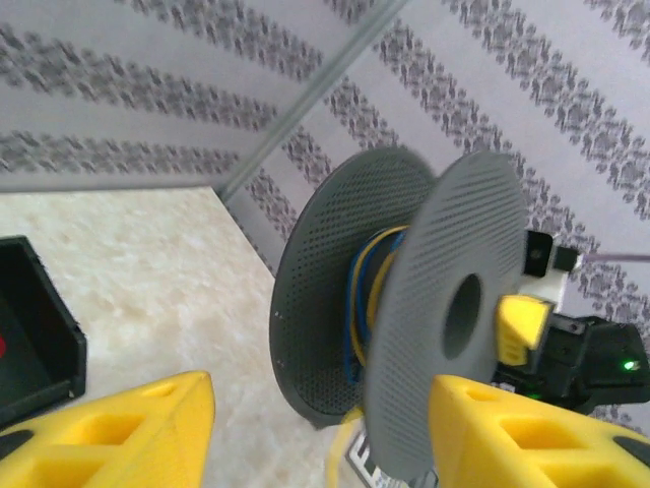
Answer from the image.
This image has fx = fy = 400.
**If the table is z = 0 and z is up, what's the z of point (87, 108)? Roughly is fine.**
0.16 m

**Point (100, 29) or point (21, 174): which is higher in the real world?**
point (100, 29)

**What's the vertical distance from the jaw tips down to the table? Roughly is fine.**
0.42 m

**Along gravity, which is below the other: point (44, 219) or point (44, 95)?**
point (44, 219)

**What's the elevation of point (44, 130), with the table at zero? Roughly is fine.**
0.11 m

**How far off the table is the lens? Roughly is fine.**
0.48 m

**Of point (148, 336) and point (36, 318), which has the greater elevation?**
point (36, 318)

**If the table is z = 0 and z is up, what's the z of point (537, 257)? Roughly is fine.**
0.45 m

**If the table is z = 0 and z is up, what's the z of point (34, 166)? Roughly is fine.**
0.05 m

